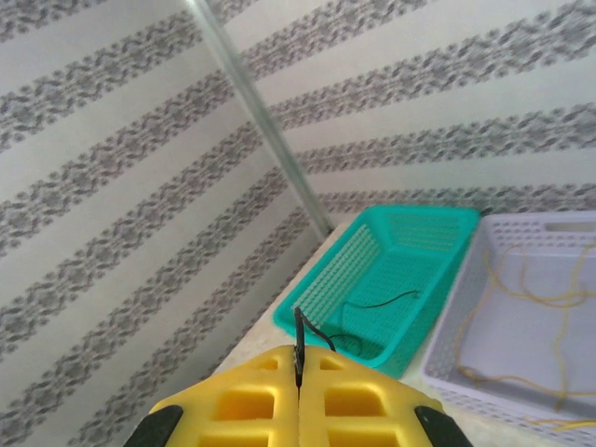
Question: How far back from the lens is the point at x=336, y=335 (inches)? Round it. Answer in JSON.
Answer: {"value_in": 28}

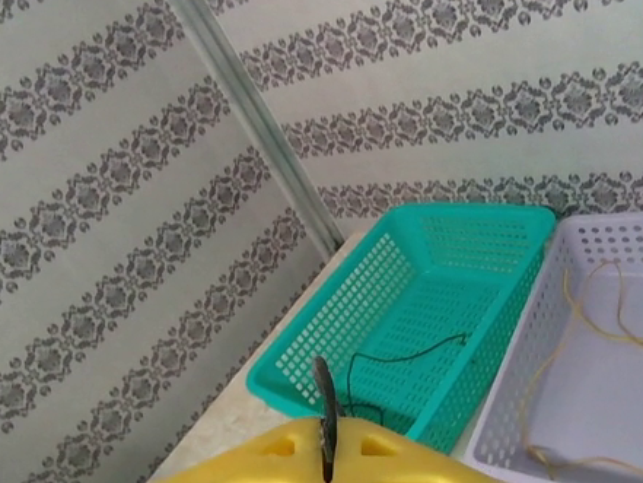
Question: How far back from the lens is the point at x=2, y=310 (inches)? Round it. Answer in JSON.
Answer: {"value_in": 28}

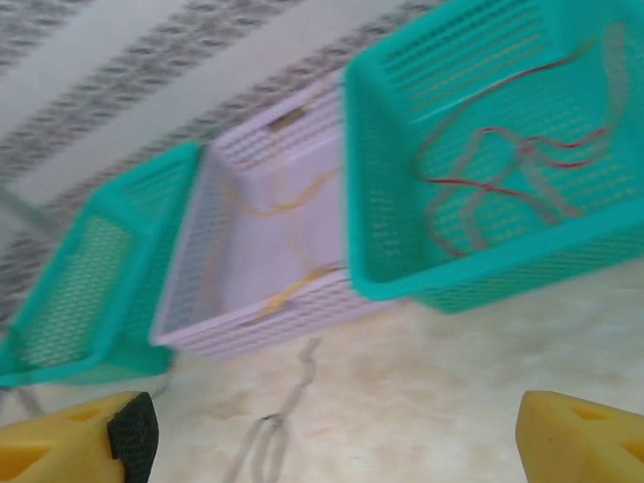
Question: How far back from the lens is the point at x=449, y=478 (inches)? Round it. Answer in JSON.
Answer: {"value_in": 12}

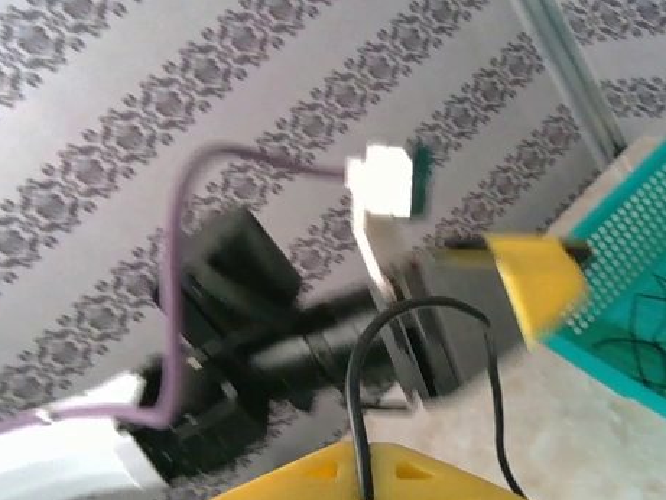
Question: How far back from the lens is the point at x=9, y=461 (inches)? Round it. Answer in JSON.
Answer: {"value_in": 14}

